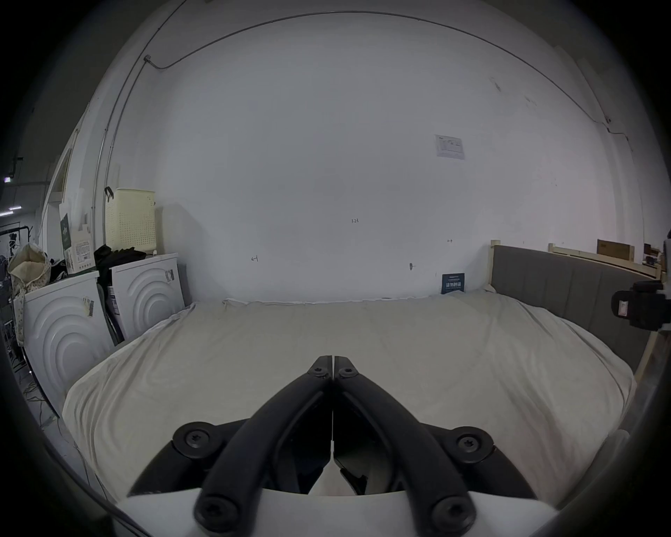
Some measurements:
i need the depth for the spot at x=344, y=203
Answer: I'd say 112.7 centimeters.
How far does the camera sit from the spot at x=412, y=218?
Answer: About 112.4 centimeters from the camera.
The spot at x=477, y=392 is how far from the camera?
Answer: Around 35.2 centimeters.
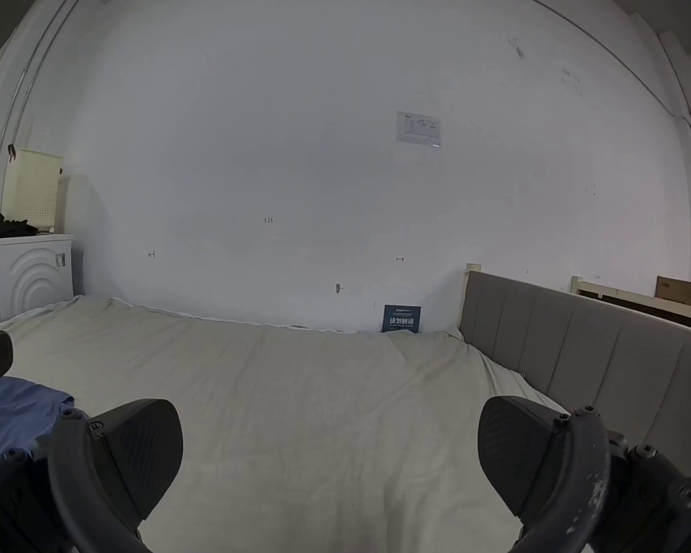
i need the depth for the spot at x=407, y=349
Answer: I'd say 95.2 centimeters.
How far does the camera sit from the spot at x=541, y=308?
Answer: About 62.1 centimeters from the camera.
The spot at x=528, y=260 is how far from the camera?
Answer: Around 123.1 centimeters.
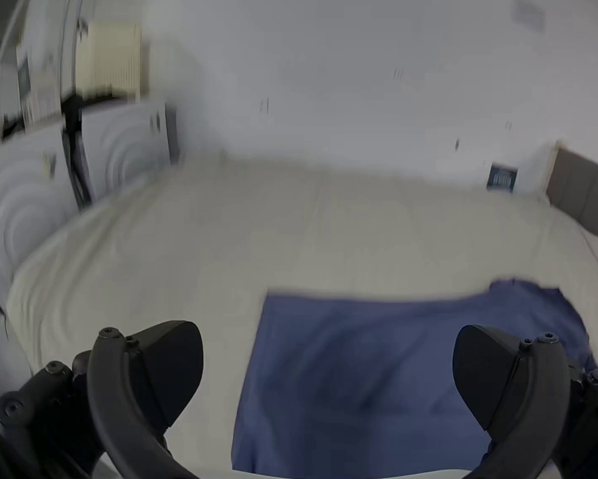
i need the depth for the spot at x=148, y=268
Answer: I'd say 46.7 centimeters.
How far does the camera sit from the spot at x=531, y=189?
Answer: About 86.9 centimeters from the camera.
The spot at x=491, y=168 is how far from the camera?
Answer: Around 90.8 centimeters.
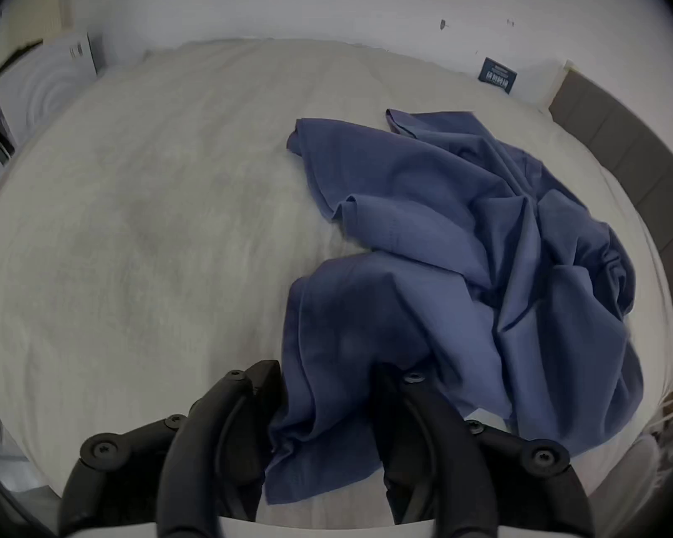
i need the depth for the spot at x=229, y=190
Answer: I'd say 14.0 centimeters.
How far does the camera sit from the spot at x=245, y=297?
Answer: About 11.4 centimeters from the camera.
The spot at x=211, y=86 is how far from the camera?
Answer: Around 20.9 centimeters.
